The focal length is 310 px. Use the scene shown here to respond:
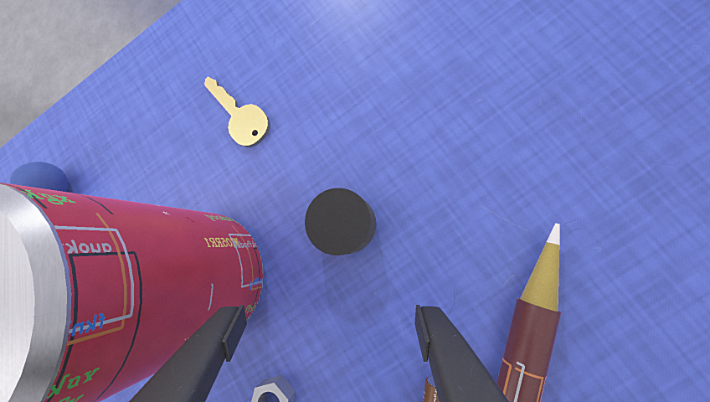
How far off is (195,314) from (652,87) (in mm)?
236

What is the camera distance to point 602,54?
0.527 ft

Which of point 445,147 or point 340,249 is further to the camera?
point 445,147

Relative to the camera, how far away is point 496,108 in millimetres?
167

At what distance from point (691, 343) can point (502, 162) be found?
11.3 centimetres

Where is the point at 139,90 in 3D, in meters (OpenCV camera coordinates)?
(-0.149, -0.077, 0.214)

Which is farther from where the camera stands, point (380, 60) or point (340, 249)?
point (380, 60)

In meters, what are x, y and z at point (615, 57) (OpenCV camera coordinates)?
(0.134, -0.074, 0.159)

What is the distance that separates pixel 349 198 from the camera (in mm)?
152

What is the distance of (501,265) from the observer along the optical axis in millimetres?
157

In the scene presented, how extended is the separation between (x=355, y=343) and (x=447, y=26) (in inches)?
7.28

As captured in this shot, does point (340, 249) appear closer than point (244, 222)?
Yes

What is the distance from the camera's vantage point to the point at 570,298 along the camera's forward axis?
14.9cm

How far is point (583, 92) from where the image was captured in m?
0.16

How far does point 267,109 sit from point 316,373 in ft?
0.51

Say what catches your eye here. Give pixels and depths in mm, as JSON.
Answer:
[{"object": "cylinder", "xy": [340, 222], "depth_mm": 151}, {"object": "can", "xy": [109, 289], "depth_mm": 87}, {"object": "ball", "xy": [40, 176], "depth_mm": 193}, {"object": "marker", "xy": [533, 329], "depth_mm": 135}, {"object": "nut", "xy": [275, 387], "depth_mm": 160}, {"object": "key", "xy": [241, 117], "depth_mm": 192}]

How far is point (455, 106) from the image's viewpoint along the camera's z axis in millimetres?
171

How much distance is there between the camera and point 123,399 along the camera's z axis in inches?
7.32
